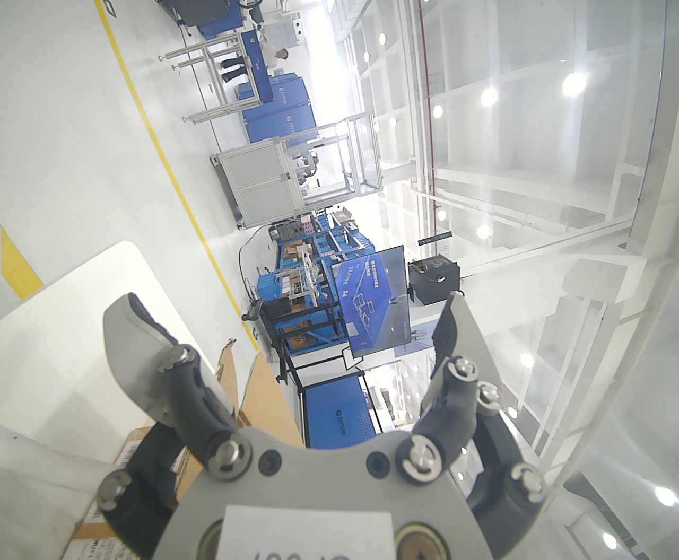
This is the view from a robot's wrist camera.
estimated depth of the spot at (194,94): 2.84 m
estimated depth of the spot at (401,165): 6.91 m
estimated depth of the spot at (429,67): 5.69 m
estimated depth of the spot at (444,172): 5.95 m
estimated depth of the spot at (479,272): 4.00 m
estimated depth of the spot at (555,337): 4.02 m
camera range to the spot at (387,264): 2.79 m
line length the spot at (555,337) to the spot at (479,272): 1.72 m
